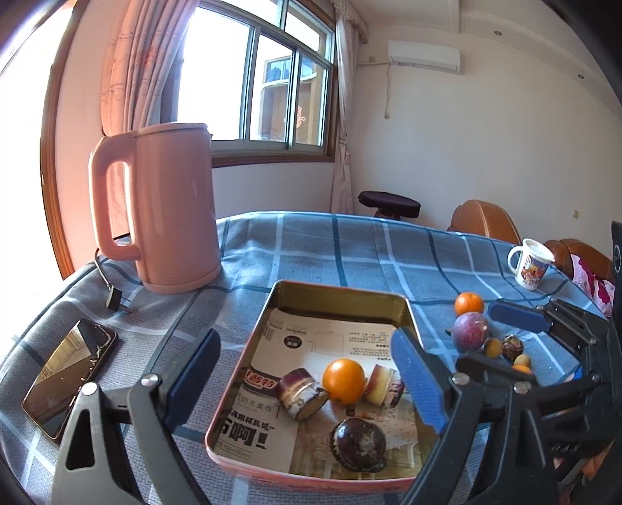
[request] Give the depth of the purple passion fruit located at (470, 332) relative to the camera.
[a] 210 millimeters
[b] 307 millimeters
[c] 450 millimeters
[d] 144 millimeters
[reply] [a]
[request] Judging by depth only, is the stool located at (388, 204) nearer to the viewer than the dark round fruit located at (357, 439)?
[a] No
[b] Yes
[reply] [a]
[request] How far back from the lens is the blue checked tablecloth located at (350, 249)?
[a] 3150 millimeters
[b] 1612 millimeters
[c] 422 millimeters
[d] 824 millimeters
[reply] [c]
[request] Would you say the metal tray located at (338, 289) is behind the spot at (140, 119), depth-wise, from the camera's view?
[a] Yes
[b] No
[reply] [b]
[request] Give me the depth of the spot at (464, 307).
[a] 142 millimeters
[b] 277 millimeters
[reply] [b]
[request] How far away from the viewer does the spot at (367, 329) sit?
[a] 263 millimeters
[b] 1151 millimeters
[c] 550 millimeters
[d] 126 millimeters
[reply] [a]
[request] If I'm looking through this camera, how far away is the pink kettle located at (171, 210)?
[a] 182 millimeters
[b] 266 millimeters
[reply] [b]
[request] Could you estimate how far the spot at (292, 78) is from the camera?
[a] 2887 millimeters
[b] 5732 millimeters
[c] 1454 millimeters
[reply] [c]
